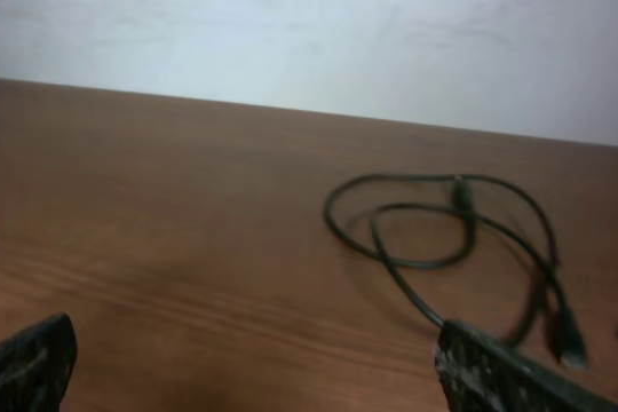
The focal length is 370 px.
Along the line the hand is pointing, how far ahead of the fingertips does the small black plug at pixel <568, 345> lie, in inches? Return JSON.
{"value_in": 4.7}

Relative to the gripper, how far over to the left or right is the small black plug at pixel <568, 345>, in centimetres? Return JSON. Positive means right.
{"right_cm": 21.1}

